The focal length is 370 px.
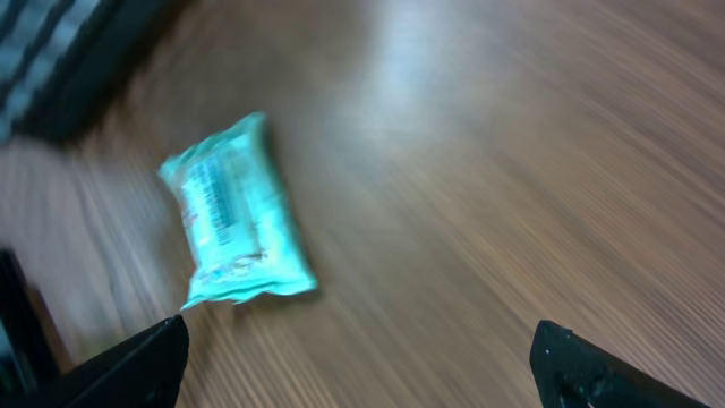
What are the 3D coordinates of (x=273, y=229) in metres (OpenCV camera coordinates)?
(-0.056, 0.018, 0.242)

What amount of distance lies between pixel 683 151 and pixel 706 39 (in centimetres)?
5.8

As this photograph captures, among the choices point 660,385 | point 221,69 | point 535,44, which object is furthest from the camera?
point 221,69

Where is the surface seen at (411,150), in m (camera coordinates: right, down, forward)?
(0.034, -0.034, 0.236)

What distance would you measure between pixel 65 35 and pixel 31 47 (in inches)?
0.95

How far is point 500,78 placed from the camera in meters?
0.221

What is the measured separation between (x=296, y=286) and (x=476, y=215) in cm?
12.1

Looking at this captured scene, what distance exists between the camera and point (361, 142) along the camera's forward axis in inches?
9.80

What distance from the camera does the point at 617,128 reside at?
19.7 cm

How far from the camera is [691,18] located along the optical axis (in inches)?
7.45

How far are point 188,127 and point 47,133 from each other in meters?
0.156

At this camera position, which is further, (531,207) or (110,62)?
(110,62)

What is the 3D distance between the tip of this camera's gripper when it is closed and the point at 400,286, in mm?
139

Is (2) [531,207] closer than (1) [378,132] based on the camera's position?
Yes

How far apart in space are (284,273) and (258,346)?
6.7 cm

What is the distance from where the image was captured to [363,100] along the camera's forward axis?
0.252 metres

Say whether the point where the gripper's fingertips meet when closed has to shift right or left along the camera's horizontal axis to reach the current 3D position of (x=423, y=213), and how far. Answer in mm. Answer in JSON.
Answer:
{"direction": "right", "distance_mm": 40}

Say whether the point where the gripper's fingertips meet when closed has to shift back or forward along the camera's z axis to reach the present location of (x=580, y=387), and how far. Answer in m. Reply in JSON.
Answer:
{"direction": "back", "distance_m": 0.020}

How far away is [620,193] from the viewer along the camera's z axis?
0.635ft

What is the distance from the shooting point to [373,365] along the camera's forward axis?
0.232 m

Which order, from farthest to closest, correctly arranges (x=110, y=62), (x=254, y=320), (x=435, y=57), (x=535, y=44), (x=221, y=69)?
(x=110, y=62) → (x=221, y=69) → (x=254, y=320) → (x=435, y=57) → (x=535, y=44)

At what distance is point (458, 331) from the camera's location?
216 mm

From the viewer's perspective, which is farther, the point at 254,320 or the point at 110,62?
the point at 110,62

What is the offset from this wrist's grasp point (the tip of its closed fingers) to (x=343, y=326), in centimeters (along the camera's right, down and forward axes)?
(-1.0, 4.7, 14.7)

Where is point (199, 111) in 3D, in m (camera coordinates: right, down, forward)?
(-0.132, -0.075, 0.303)

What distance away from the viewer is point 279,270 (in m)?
0.236

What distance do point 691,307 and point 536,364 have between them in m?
0.146
